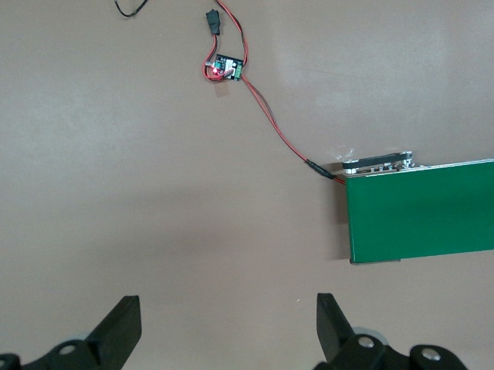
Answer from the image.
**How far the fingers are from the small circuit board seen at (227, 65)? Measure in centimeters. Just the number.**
44.8

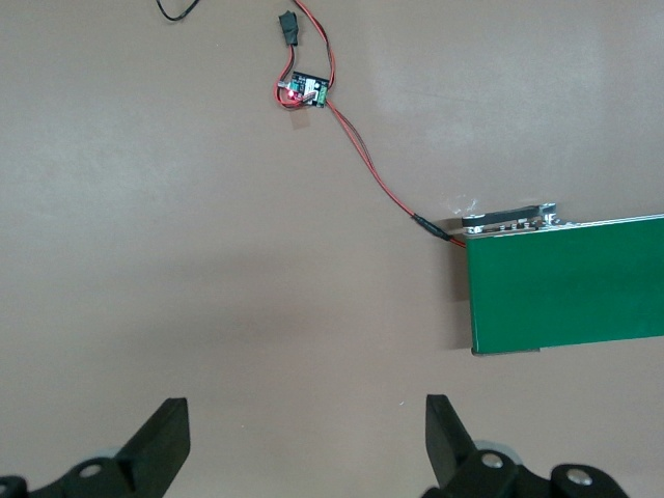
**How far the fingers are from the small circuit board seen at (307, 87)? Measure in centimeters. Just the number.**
44.9

